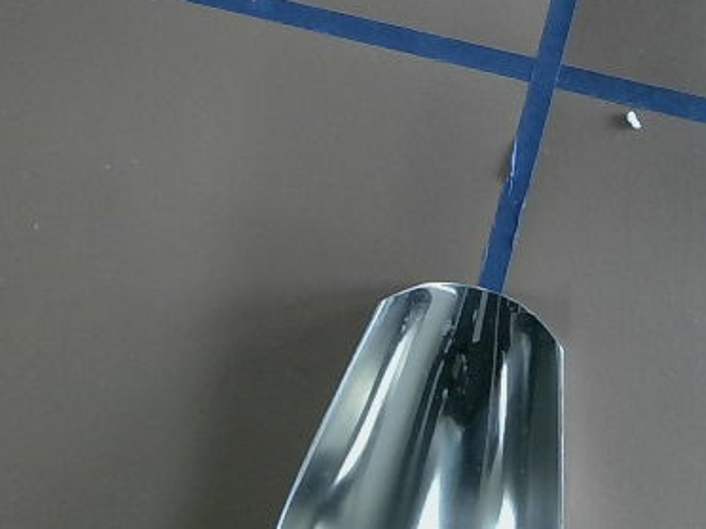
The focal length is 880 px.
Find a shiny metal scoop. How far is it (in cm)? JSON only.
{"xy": [420, 522], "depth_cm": 31.1}
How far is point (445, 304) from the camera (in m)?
0.33
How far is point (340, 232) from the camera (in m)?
0.35
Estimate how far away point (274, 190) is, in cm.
35.2
